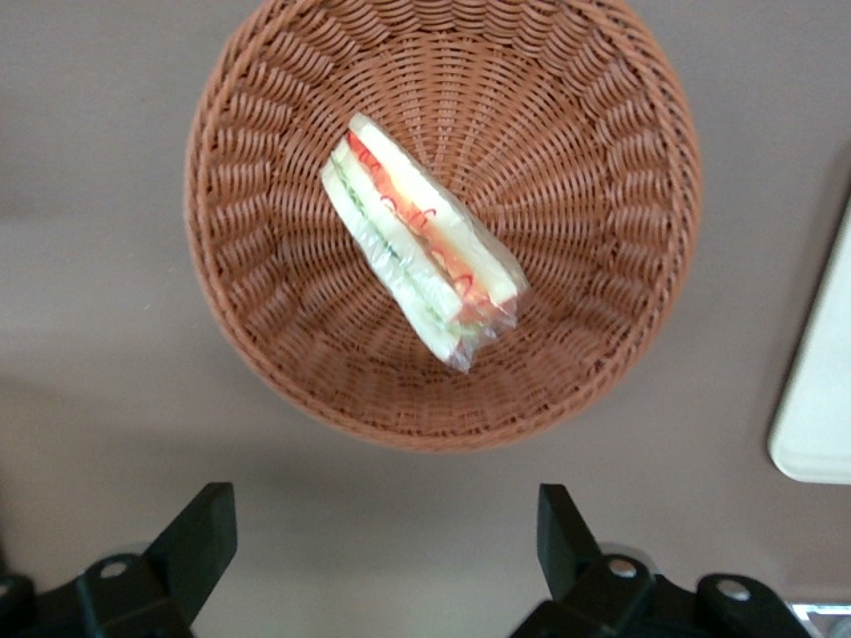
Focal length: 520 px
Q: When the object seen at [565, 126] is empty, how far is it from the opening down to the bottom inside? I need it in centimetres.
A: 4.4
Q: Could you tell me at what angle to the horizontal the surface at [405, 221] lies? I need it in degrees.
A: 43
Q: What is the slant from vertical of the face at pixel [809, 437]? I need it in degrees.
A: 89
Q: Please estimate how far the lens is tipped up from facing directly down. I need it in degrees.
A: 20
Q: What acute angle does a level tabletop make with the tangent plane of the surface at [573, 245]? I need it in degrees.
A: 2
